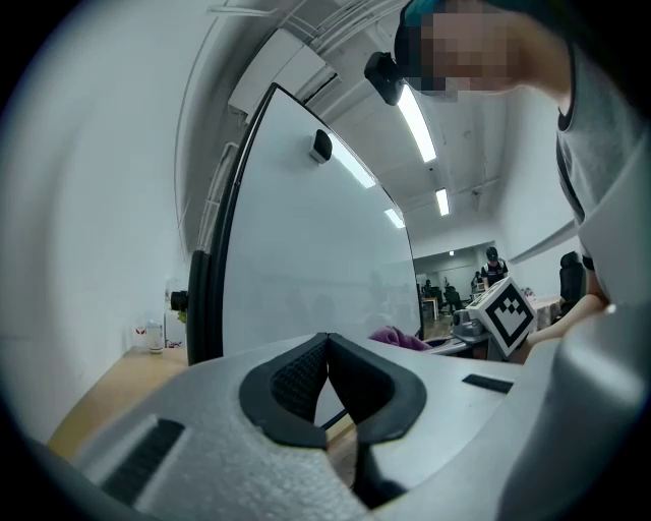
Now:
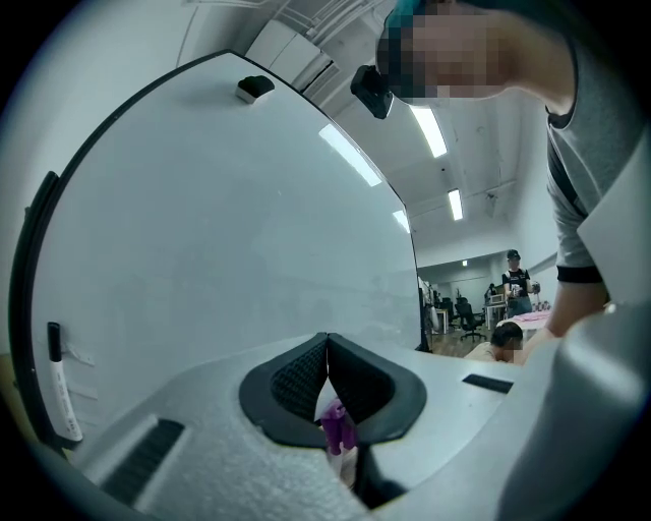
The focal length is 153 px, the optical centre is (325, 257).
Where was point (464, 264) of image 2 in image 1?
[451, 254]
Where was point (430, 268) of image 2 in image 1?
[420, 259]
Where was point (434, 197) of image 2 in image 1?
[422, 194]
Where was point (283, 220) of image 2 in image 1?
[356, 256]
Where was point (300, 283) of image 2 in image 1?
[367, 292]
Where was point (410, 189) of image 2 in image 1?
[399, 188]
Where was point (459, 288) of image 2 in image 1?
[446, 277]
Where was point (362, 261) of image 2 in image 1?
[387, 271]
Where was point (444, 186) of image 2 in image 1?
[431, 185]
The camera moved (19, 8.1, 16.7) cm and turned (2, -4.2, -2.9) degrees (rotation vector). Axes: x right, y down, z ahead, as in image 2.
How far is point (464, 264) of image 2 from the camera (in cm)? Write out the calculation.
Same point in image 1: (451, 254)
Lens distortion: too large to triangulate
Depth ≈ 391.2 cm
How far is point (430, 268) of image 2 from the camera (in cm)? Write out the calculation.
Same point in image 1: (420, 259)
Lens distortion: too large to triangulate
Depth ≈ 469.6 cm
